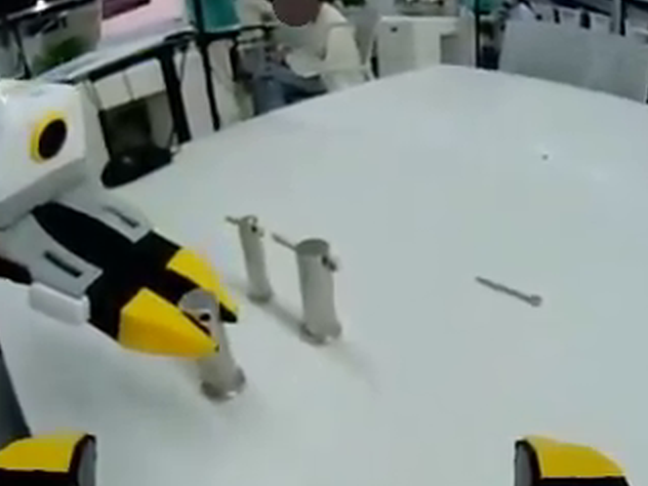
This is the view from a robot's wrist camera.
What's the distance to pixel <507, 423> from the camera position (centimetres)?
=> Around 20.0 cm
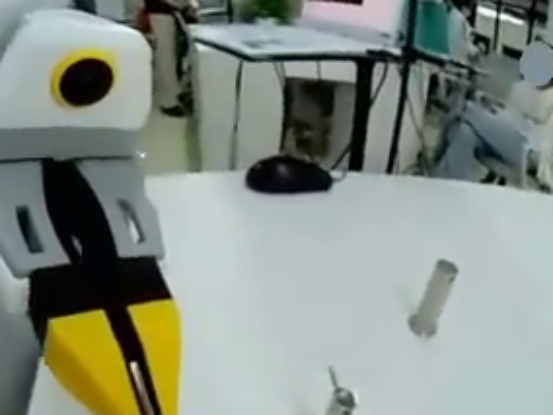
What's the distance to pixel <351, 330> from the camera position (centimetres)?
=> Around 31.8 cm
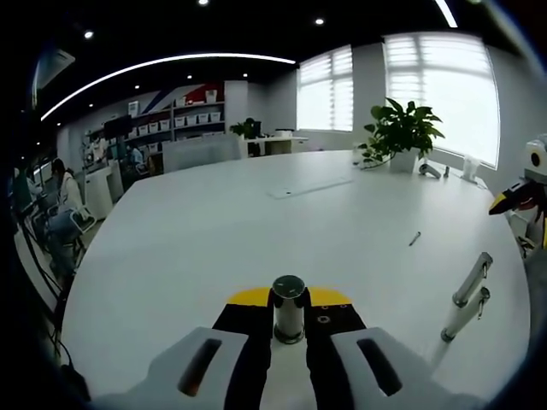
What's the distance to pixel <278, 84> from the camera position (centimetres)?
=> Around 420.7 cm
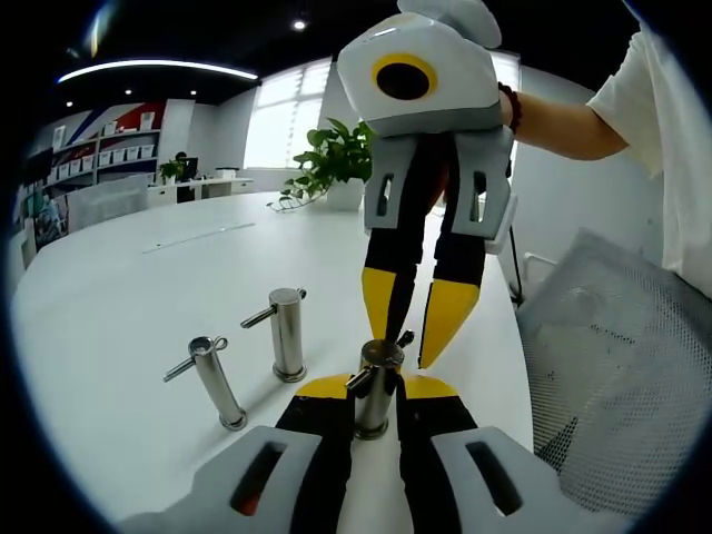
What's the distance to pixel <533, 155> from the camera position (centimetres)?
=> Around 172.5 cm
